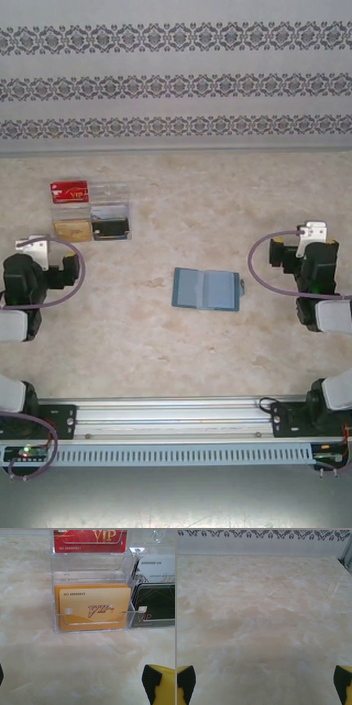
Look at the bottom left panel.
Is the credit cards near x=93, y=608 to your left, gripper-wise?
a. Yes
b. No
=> b
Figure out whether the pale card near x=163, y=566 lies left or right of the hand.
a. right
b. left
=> a
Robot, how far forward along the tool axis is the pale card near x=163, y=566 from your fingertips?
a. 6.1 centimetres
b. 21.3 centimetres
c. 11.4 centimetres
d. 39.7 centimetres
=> c
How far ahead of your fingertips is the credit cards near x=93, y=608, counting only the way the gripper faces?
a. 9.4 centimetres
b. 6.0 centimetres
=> a
